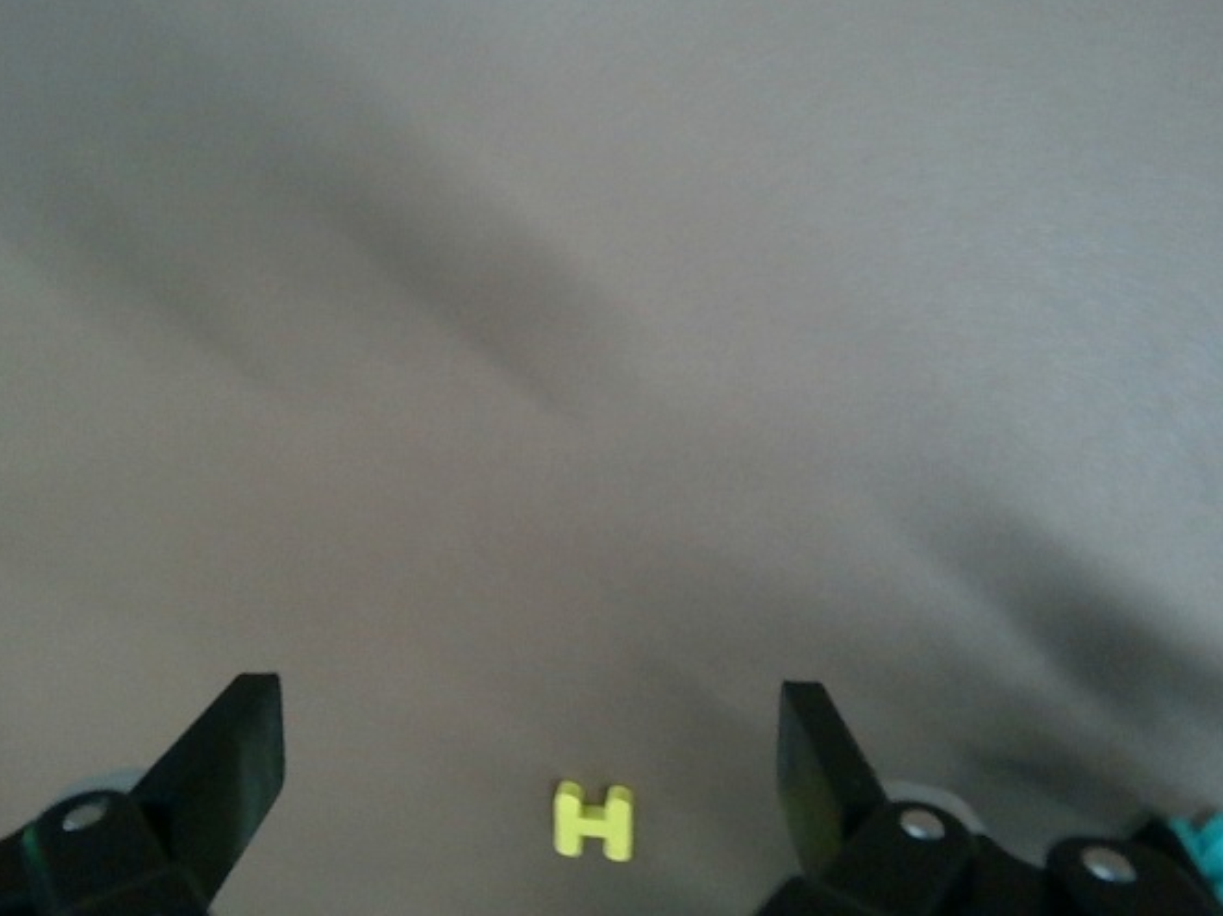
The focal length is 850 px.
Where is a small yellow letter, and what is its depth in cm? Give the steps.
Pixel: (606, 823)
Endpoints: (556, 818), (632, 824)
Size in the image = √((632 - 556)² + (824 - 818)²) = 76 px
Actual size ≈ 3.0 cm
Depth = focal length × actual size / size in the image = 850 × 3.0 / 76 = 33.6 cm
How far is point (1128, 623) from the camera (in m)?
0.287
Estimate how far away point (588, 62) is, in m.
0.250
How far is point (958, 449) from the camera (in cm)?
27.5
